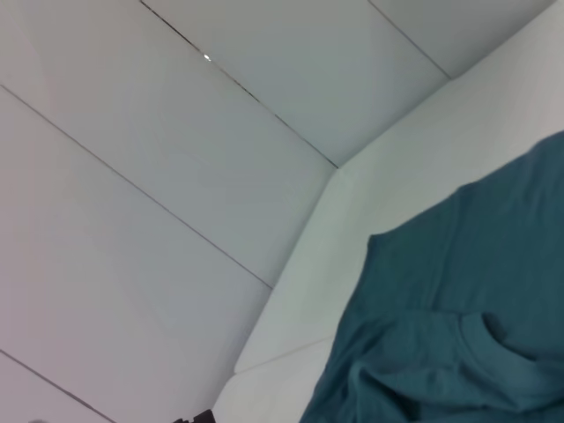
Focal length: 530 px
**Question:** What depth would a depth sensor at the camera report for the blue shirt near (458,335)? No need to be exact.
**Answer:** 20 in

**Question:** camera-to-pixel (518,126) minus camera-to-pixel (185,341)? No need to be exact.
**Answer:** -13 in

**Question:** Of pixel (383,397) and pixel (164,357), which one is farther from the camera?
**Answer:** pixel (164,357)

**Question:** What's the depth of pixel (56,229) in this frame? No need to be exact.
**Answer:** 38 in

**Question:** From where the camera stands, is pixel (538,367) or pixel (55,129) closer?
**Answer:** pixel (538,367)

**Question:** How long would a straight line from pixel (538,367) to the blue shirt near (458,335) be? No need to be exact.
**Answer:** 4 in

